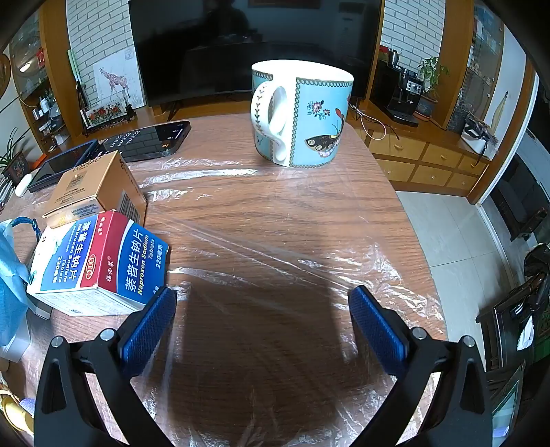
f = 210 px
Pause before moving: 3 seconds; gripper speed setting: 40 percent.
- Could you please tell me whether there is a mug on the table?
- Yes, there is a mug on the table.
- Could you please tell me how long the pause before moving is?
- 3 seconds
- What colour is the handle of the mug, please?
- White
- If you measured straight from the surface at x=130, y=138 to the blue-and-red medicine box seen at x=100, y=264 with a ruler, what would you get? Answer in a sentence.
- distance from the surface at x=130, y=138 to the blue-and-red medicine box seen at x=100, y=264 is roughly 9 inches
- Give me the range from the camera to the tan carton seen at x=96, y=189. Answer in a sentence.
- The photo places the tan carton seen at x=96, y=189 at a depth of 3 inches.
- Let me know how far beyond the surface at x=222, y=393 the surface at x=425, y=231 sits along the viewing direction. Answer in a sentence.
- The difference in camera distance, the surface at x=425, y=231 minus the surface at x=222, y=393, is 41 inches.
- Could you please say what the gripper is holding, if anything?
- Nothing
